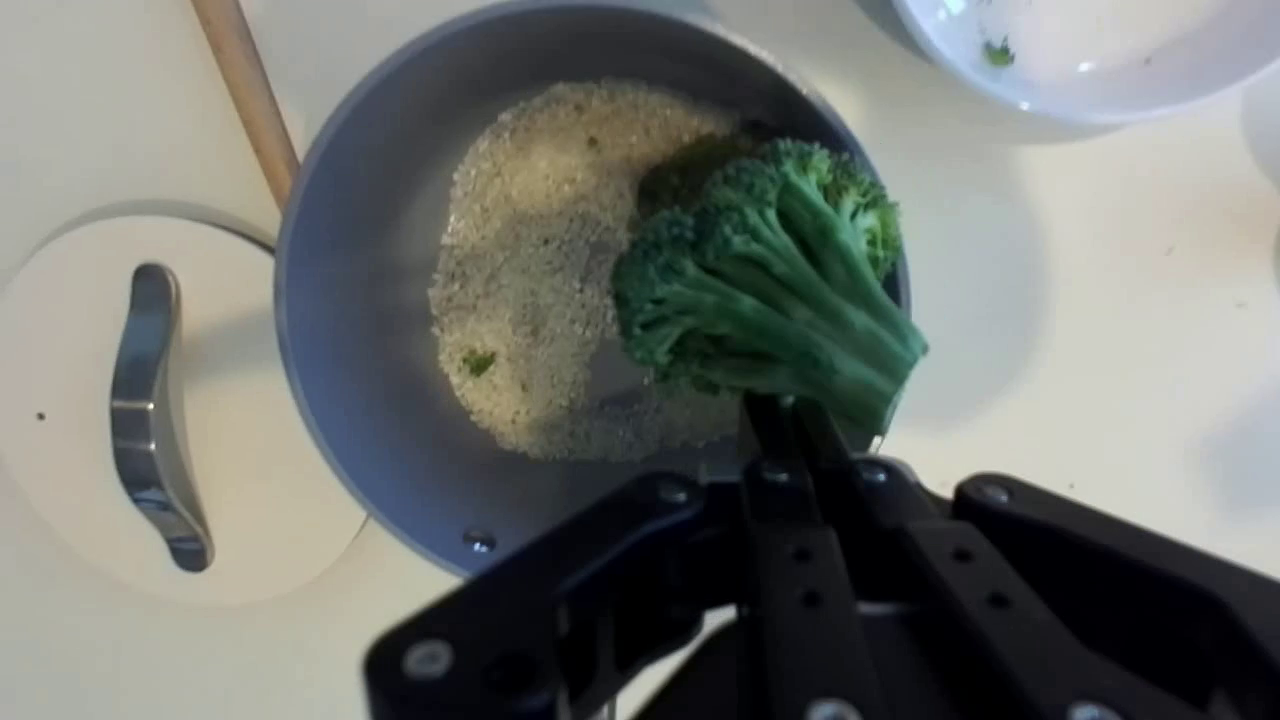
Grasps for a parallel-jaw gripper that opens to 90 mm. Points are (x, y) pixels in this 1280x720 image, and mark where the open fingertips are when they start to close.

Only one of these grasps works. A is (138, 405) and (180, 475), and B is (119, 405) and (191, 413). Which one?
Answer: B

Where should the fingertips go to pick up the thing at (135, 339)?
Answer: [[102, 464], [213, 356]]

